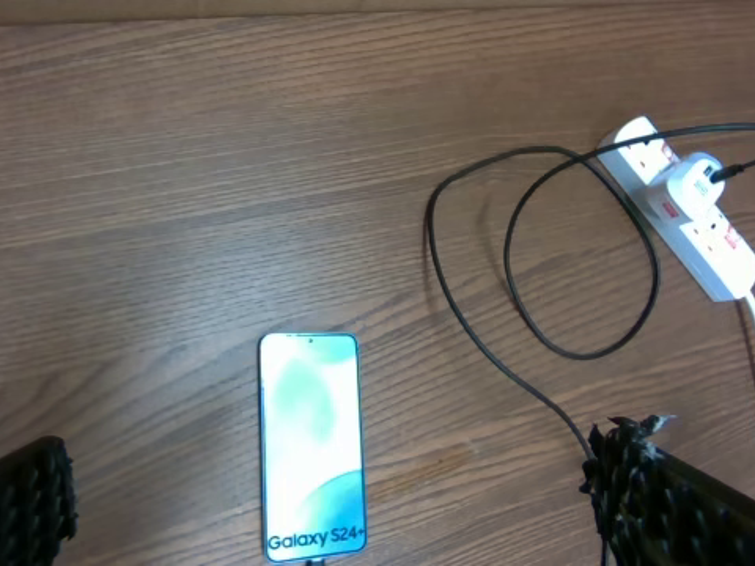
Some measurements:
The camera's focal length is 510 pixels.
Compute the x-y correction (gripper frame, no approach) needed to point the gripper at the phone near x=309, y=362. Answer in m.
left: 0.007 metres / down: 0.147 metres
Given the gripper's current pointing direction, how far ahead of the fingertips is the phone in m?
roughly 0.245 metres
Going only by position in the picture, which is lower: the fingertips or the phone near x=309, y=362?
the fingertips
